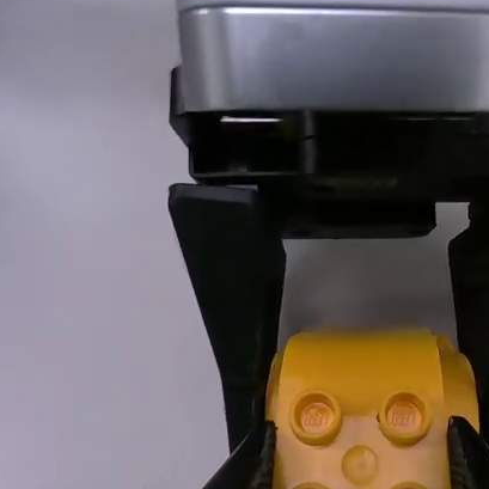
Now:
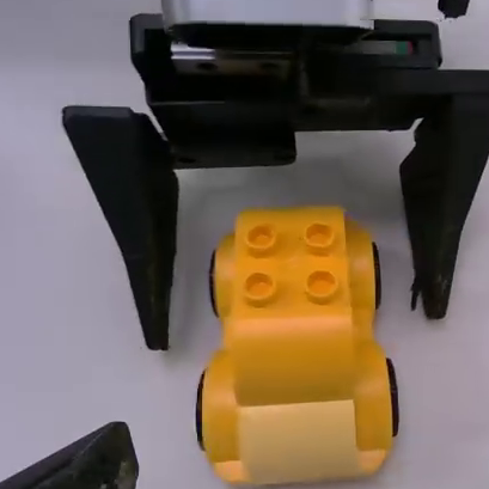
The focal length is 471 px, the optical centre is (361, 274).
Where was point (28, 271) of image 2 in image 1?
[30, 354]
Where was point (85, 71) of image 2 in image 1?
[116, 100]
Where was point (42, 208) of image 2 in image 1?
[54, 269]
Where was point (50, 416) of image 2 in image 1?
out of view
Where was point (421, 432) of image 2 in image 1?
out of view
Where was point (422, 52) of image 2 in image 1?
moved
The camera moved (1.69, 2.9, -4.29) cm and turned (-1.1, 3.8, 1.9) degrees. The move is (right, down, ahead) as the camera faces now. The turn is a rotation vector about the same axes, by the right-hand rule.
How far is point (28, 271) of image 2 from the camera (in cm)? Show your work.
In image 1: (30, 354)
Lens distortion: too large to triangulate
Depth ≈ 19.3 cm
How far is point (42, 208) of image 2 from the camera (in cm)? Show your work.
In image 1: (54, 269)
Lens distortion: small
With the camera's turn undone = (54, 269) rotated by (1.1, -3.8, -1.9) degrees = (7, 271)
Disparity in y = 271 - 208 = 63 px
Pixels from centre = 271 - 274 = -3 px
Depth = (focal length * move down - pixels from centre * move ahead) / disparity = (471 * 2.9 - (-3) * (-4.29)) / 63 = (1365.9 - 12.87) / 63 = 1353.03 / 63 = 21.5 cm
